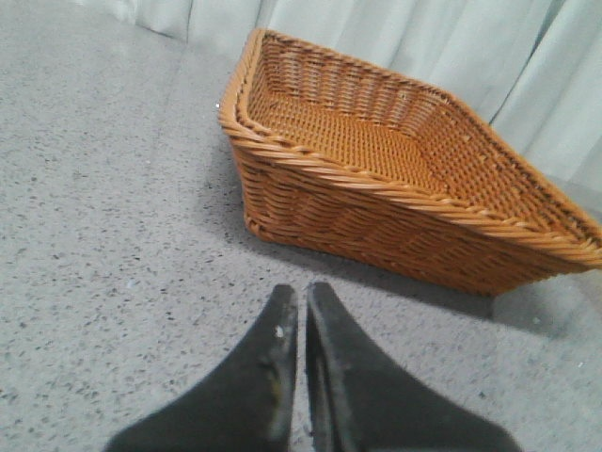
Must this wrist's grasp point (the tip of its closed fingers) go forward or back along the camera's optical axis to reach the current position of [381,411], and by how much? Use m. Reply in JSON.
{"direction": "back", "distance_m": 0.057}

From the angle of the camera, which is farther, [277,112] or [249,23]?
[249,23]

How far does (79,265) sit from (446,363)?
0.18m

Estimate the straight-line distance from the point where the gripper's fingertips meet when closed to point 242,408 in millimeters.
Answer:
57

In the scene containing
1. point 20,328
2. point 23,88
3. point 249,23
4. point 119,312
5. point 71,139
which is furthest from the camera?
point 249,23

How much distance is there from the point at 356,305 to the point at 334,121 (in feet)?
0.91

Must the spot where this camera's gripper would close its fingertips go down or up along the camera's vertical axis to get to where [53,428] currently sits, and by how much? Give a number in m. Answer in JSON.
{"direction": "down", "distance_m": 0.034}

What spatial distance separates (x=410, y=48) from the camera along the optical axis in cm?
61.7

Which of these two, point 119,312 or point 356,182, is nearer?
point 119,312

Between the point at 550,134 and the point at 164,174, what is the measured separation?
22.49 inches

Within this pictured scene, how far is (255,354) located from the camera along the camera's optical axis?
7.8 centimetres

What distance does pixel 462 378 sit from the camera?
0.751 feet

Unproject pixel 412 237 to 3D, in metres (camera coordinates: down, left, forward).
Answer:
(0.017, -0.061, 0.254)

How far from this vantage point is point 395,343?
233 millimetres

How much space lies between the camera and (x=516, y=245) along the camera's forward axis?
0.24 metres

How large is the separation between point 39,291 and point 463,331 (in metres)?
0.21

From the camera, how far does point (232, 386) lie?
0.07 meters

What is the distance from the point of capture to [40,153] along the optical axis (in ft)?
0.88

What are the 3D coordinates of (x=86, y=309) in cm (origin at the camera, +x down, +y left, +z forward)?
(4.0, 8.5, 18.4)

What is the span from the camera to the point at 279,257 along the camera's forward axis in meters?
0.26

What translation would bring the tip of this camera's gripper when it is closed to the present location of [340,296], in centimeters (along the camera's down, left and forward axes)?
(1.5, -2.2, 13.4)

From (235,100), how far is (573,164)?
0.60 m

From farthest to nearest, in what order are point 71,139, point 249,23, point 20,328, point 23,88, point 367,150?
point 249,23, point 367,150, point 23,88, point 71,139, point 20,328

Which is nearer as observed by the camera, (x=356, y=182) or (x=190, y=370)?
(x=190, y=370)

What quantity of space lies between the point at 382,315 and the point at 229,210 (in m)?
0.11

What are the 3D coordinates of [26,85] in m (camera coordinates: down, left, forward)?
(-0.087, 0.196, 0.334)

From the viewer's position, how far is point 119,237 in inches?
8.97
